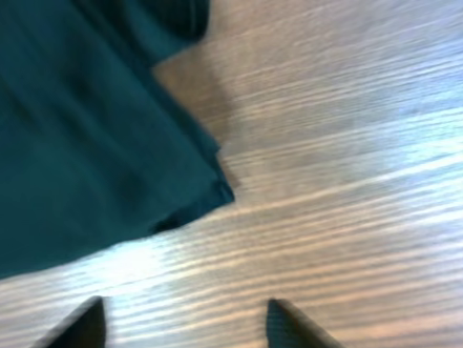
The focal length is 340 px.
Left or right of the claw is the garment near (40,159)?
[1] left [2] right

1

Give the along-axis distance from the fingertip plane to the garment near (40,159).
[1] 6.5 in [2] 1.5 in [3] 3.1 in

3

